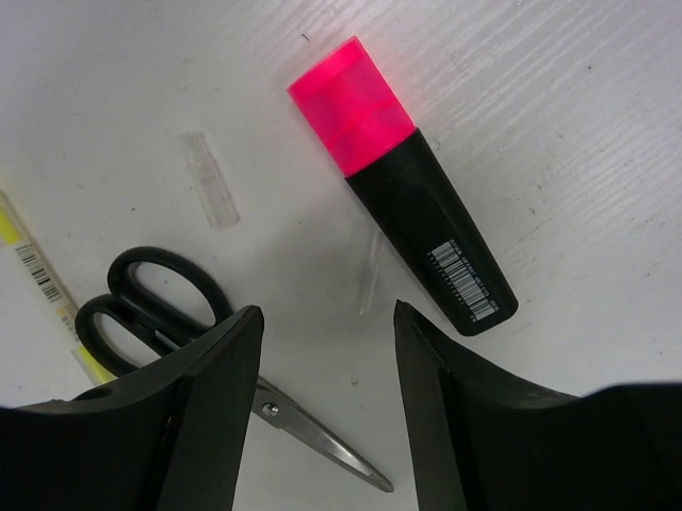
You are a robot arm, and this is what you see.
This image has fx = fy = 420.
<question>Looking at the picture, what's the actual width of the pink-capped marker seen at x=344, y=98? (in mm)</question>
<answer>Approx. 26 millimeters</answer>
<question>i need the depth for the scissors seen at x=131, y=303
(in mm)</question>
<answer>Approx. 163 millimeters</answer>
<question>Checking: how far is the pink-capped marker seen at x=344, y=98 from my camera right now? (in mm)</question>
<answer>Approx. 123 millimeters</answer>
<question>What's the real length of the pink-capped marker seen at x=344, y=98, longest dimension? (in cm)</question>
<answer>Approx. 10.3 centimeters</answer>
